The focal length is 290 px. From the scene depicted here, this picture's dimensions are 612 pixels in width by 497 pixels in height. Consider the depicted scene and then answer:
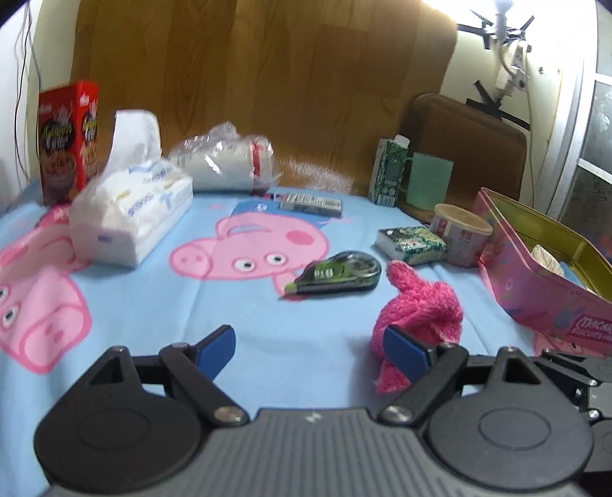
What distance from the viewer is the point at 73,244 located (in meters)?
0.206

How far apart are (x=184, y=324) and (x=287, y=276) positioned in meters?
0.105

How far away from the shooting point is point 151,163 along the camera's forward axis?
290 mm

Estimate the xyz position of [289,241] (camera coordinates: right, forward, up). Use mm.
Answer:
(-26, 314, 23)

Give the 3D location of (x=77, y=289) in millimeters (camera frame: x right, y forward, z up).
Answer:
(-204, 182, -23)

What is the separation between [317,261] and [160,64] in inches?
18.49

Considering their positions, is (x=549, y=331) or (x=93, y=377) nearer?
(x=93, y=377)

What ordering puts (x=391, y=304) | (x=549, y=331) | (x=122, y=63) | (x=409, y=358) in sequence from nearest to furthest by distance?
(x=409, y=358) < (x=391, y=304) < (x=549, y=331) < (x=122, y=63)

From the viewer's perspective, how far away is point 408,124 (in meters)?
0.497

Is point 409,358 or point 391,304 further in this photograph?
point 391,304

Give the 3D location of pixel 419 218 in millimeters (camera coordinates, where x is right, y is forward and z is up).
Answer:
(185, 467, 76)

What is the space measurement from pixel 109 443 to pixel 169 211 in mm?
277

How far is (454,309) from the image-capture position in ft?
0.512

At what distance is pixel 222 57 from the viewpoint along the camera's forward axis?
38.8 centimetres

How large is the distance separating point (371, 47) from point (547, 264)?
45.8cm

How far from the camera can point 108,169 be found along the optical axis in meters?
0.188

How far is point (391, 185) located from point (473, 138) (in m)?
0.241

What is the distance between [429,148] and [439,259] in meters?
0.302

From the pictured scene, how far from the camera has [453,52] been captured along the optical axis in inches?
15.72

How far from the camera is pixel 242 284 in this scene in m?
0.238

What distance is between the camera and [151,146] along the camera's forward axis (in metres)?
0.281

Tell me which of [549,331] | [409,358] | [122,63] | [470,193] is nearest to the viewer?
[409,358]

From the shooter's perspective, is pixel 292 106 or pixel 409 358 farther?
pixel 292 106
